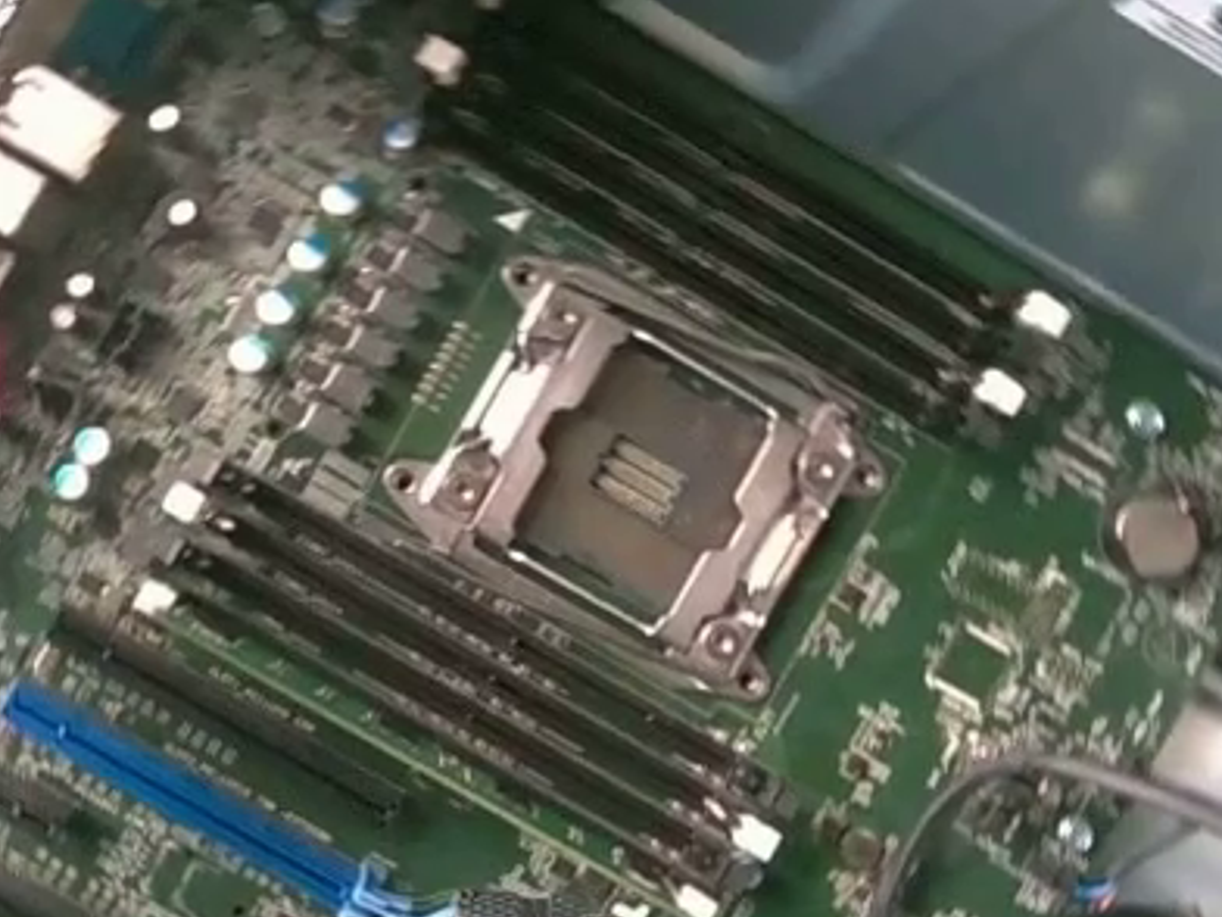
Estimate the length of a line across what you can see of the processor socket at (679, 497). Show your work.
Actual span ≈ 8.6 cm
Edges: (478, 396), (807, 561)
Span in the image = sqrt((807 - 478)^2 + (561 - 396)^2) = 368 px
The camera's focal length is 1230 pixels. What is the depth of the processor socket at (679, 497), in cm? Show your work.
Distance = focal length * actual span / span in the image = 1230 * 8.6 / 368 = 28.7 cm
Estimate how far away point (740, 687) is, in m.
0.293
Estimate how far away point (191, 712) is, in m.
0.282
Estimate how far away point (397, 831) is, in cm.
29.2
